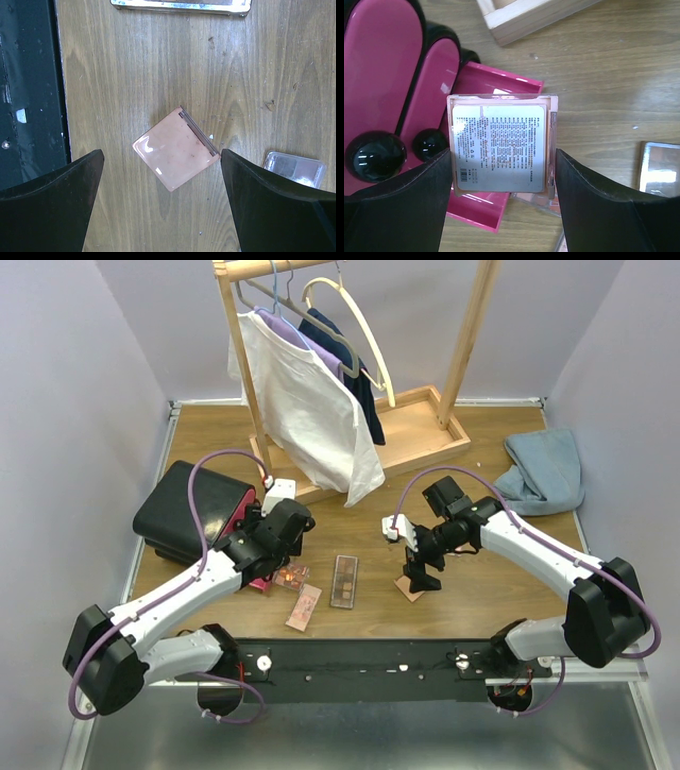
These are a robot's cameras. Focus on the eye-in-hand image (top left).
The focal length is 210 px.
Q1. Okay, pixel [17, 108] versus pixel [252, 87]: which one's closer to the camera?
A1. pixel [252, 87]

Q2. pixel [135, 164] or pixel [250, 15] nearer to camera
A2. pixel [250, 15]

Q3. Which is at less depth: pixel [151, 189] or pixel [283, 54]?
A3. pixel [283, 54]

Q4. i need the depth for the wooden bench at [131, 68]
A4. approx. 0.214 m

